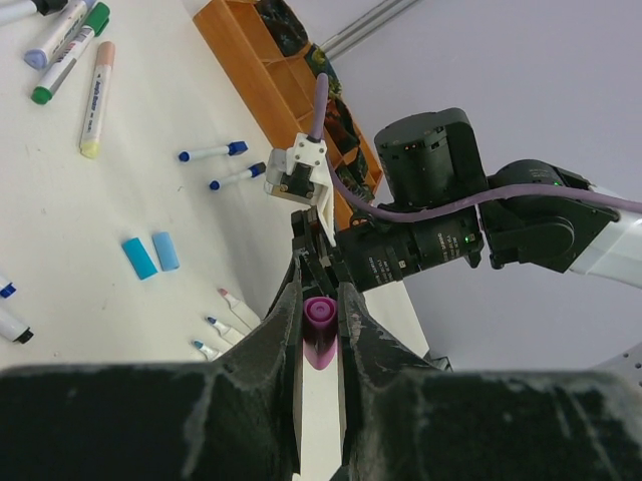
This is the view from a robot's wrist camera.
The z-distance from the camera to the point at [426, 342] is 84.4 cm.
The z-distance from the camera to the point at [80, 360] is 23.1 cm.
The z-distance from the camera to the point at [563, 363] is 73.2 cm.
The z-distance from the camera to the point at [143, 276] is 28.5 cm.
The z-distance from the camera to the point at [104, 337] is 24.8 cm.
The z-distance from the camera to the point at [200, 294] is 32.8 cm.
